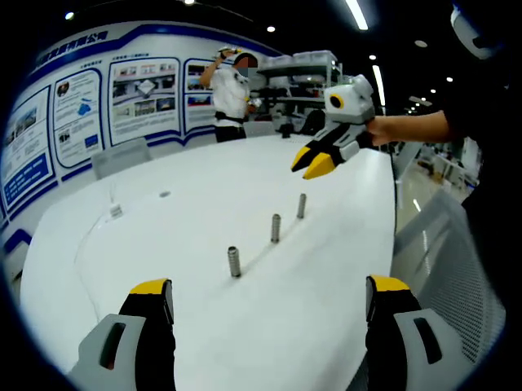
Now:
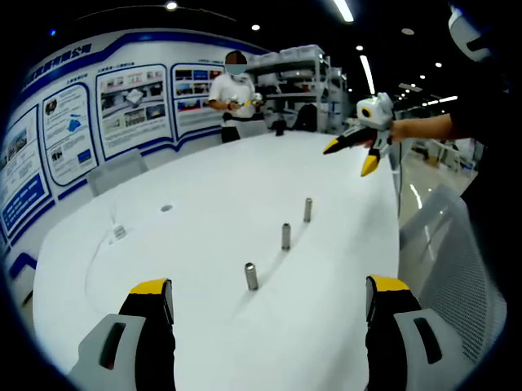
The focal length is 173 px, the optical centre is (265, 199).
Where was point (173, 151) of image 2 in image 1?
[179, 144]
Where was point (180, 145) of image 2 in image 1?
[187, 139]
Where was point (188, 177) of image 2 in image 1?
[190, 168]
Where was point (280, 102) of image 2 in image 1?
[290, 105]
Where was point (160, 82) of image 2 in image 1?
[172, 75]
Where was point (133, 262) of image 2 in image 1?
[124, 241]
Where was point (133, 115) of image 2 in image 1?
[143, 105]
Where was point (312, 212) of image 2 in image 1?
[306, 208]
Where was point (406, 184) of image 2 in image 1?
[409, 197]
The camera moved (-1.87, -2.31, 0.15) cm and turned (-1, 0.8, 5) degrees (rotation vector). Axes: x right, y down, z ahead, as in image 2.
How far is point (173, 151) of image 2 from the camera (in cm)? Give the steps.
Same point in image 1: (179, 144)
Lens distortion: too large to triangulate
Estimated depth ≈ 201.8 cm
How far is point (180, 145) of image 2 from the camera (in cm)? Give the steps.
Same point in image 1: (187, 139)
Lens distortion: too large to triangulate
Estimated depth ≈ 208.1 cm
